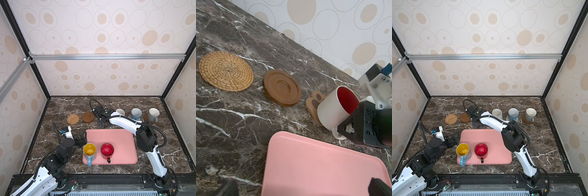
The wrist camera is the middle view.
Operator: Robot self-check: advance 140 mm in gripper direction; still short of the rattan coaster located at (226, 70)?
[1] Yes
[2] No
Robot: [1] Yes
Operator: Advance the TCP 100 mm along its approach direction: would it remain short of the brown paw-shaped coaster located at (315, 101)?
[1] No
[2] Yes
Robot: [2] Yes
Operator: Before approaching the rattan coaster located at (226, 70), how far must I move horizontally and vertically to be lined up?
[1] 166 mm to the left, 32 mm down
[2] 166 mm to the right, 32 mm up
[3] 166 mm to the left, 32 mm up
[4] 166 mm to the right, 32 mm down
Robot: [3] 166 mm to the left, 32 mm up
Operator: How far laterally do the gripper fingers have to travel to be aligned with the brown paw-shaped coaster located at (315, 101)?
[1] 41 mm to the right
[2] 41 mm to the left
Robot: [1] 41 mm to the right
